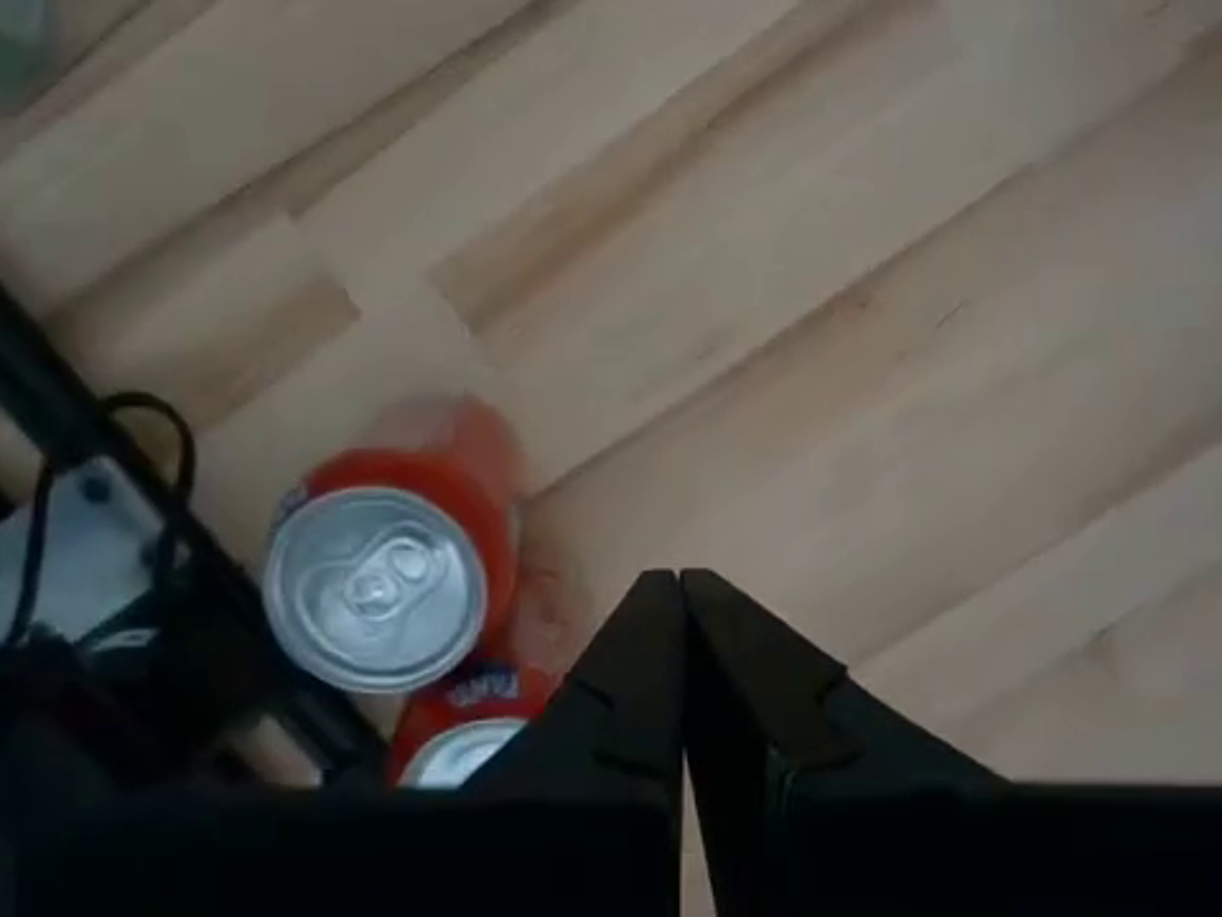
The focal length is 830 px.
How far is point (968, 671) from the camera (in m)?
0.35
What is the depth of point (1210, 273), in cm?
31.6
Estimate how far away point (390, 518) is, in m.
0.20
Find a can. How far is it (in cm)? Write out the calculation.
Location: (464, 717)
Opposite edges: (393, 777), (522, 665)
Size in pixels = √((522 - 393)² + (777 - 665)²) = 171 px
True size ≈ 4.4 cm
Depth = focal length · true size / size in pixels = 830 · 4.4 / 171 = 21.4 cm
